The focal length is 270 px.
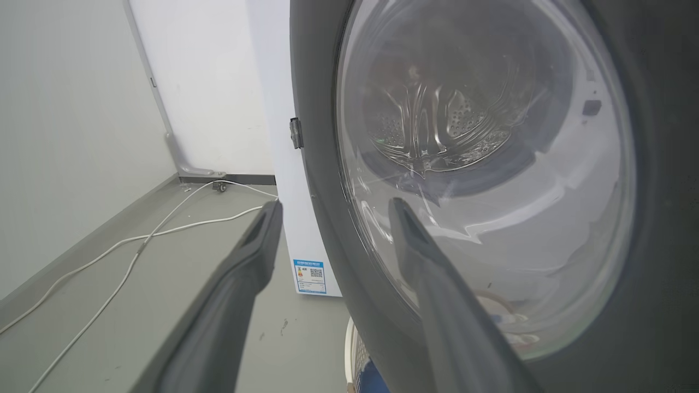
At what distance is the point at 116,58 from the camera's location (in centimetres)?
86.5

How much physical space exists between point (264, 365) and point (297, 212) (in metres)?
0.33

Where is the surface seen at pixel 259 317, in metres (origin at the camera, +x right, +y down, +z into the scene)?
(-0.209, 0.309, 0.637)

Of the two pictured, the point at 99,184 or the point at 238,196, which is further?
the point at 238,196

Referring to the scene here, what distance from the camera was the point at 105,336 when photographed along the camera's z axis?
0.60 metres

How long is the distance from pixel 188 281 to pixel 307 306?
36.2cm

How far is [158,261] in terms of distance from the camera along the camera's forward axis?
81.6 centimetres

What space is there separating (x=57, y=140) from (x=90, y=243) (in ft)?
1.08

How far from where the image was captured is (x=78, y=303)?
0.68 metres

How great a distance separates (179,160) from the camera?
1.16 m

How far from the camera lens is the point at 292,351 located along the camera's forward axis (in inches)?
22.31

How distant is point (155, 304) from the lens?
0.68 meters

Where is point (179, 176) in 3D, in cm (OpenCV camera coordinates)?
(-74.5, -5.7, 118.6)

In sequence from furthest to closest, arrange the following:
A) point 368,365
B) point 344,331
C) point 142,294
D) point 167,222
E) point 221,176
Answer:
point 221,176, point 167,222, point 142,294, point 344,331, point 368,365

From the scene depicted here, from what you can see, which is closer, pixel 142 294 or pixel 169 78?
pixel 142 294

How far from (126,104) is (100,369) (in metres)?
0.82

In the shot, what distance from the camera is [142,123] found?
991 mm

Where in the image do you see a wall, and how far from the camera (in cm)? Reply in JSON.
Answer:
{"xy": [66, 109], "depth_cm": 72.1}
